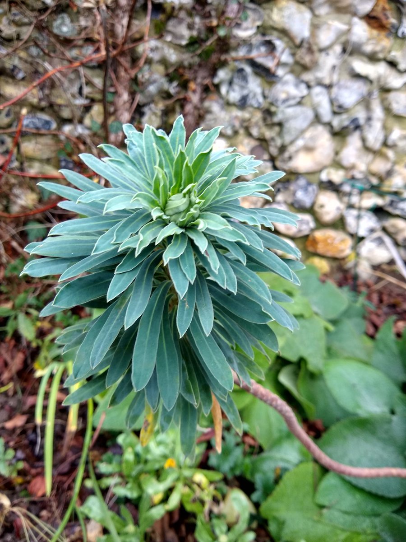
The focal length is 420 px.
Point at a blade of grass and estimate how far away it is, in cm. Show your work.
Pixel: (50, 429)
Edges: (47, 495), (61, 365)
Apparent size = √((61 − 47)² + (495 − 365)²) = 131 px
Real size ≈ 15.1 cm
Depth = focal length × real size / apparent size = 420 × 15.1 / 131 = 48.4 cm
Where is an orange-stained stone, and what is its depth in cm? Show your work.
Pixel: (329, 243)
Edges: (306, 240), (351, 246)
Apparent size = √((351 − 306)² + (246 − 240)²) = 45 px
Real size ≈ 8.5 cm
Depth = focal length × real size / apparent size = 420 × 8.5 / 45 = 79.3 cm
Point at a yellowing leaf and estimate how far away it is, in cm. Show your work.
Pixel: (217, 423)
Edges: (212, 393), (219, 453)
Apparent size = √((219 − 212)² + (453 − 393)²) = 60 px
Real size ≈ 5.1 cm
Depth = focal length × real size / apparent size = 420 × 5.1 / 60 = 35.7 cm
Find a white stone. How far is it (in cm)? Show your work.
Pixel: (308, 151)
Edges: (281, 169), (332, 137)
Apparent size = √((332 − 281)² + (169 − 137)²) = 60 px
Real size ≈ 10.3 cm
Depth = focal length × real size / apparent size = 420 × 10.3 / 60 = 72.1 cm
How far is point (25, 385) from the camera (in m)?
0.591
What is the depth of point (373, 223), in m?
0.796
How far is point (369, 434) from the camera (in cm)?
50.2
